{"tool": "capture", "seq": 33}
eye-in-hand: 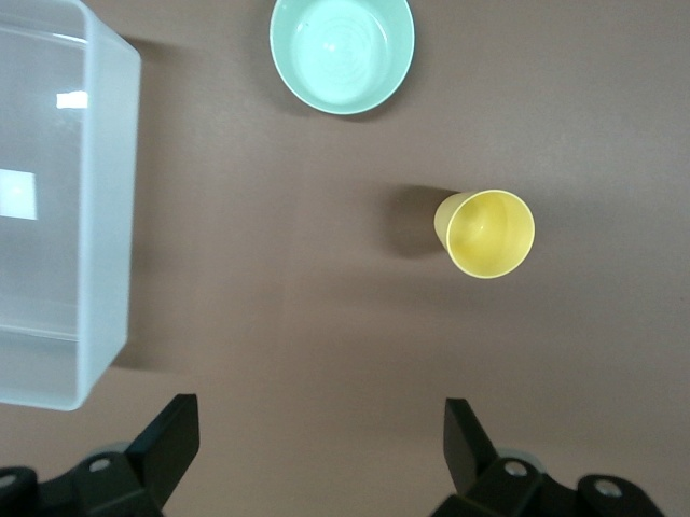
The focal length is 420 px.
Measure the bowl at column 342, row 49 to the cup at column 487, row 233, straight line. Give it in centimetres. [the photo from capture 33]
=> 22.5cm
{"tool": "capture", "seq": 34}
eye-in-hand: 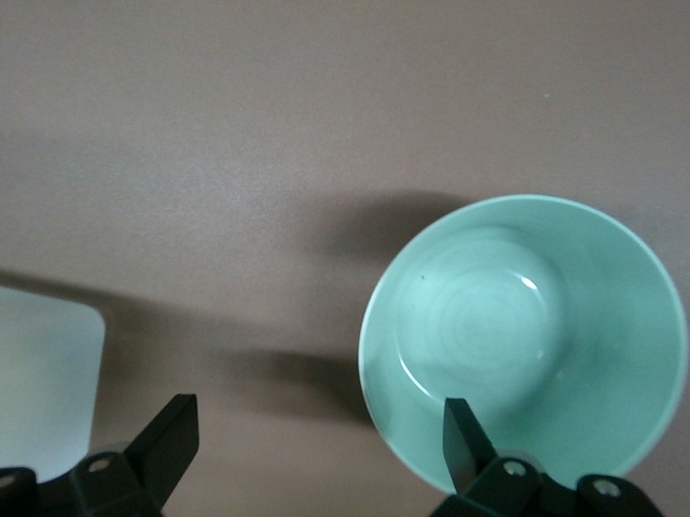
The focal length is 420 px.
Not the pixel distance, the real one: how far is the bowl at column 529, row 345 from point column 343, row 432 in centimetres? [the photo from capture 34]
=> 10.0cm
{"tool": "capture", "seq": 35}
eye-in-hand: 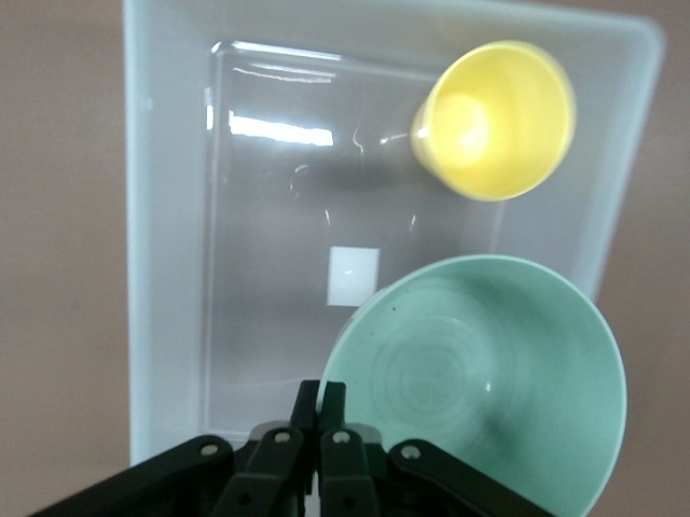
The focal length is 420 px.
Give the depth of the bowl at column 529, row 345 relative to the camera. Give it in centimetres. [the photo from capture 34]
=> 19.8cm
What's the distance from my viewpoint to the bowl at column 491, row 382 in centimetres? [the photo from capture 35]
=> 20.7cm
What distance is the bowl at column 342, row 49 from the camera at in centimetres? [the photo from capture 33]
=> 38.5cm
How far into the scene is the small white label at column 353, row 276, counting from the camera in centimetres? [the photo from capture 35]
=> 31.7cm
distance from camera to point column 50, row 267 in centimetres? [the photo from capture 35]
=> 30.2cm
